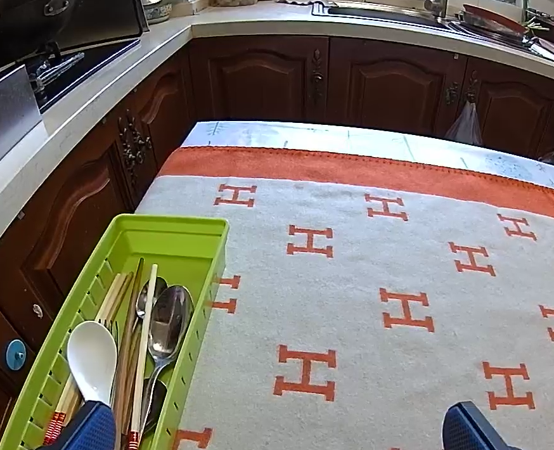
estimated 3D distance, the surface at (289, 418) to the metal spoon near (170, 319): 4.7 in
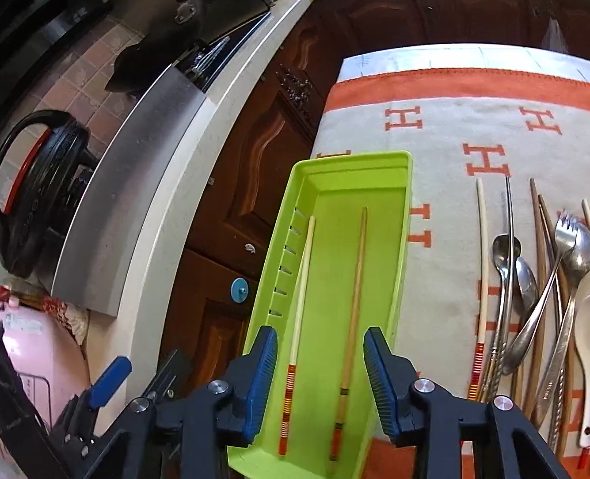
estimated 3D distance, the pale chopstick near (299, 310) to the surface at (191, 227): 7.0 in
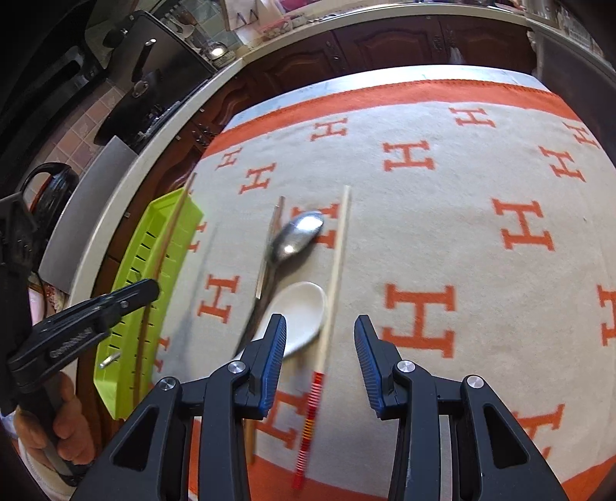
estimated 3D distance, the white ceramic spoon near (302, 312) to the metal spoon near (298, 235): 2.4 in
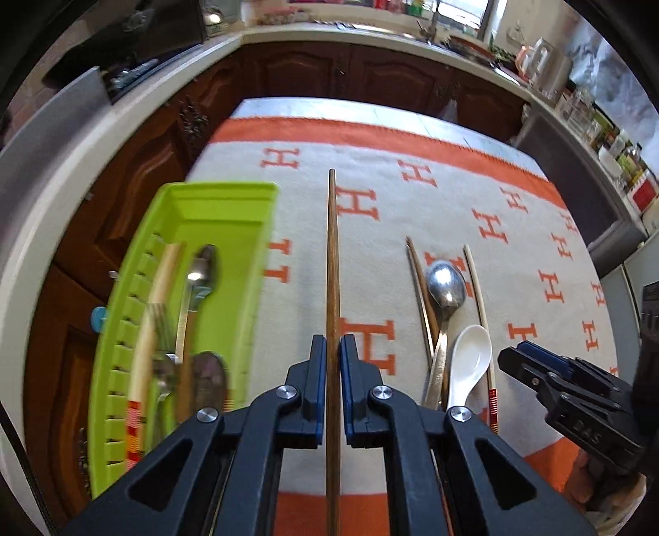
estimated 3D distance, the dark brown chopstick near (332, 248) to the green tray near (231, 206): 4.9 in
